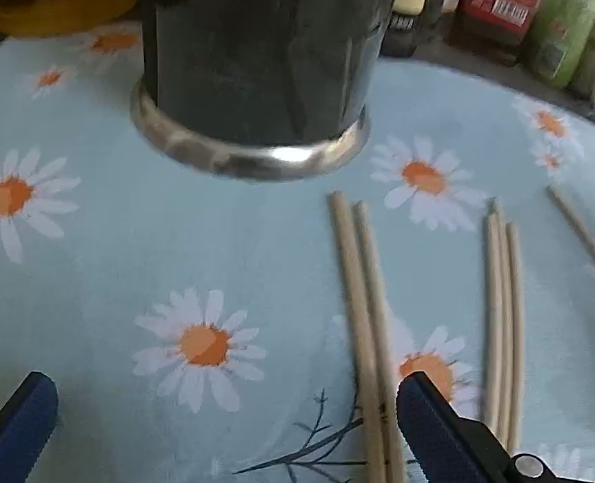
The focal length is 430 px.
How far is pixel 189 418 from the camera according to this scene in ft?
0.360

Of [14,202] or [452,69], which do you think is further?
[452,69]

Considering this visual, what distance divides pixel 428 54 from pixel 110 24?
22.6 cm

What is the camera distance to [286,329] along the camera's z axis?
134 mm

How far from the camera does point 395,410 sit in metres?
0.124

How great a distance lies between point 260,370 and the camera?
0.123 meters

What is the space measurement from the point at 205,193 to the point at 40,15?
7.37 inches

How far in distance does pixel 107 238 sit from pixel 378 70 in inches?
7.65

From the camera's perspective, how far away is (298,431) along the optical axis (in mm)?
114

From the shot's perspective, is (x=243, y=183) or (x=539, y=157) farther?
(x=539, y=157)

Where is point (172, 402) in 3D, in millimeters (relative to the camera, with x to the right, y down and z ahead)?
(-35, 46, 111)

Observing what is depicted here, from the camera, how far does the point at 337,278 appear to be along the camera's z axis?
150mm

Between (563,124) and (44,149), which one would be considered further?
(563,124)

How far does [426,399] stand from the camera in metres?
0.098

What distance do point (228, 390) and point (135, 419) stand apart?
0.093 ft

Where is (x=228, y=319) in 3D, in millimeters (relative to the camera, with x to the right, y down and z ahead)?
(-21, 25, 131)

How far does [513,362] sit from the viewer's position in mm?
142

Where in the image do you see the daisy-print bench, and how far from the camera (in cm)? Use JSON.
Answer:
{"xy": [89, 292], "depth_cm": 12.6}
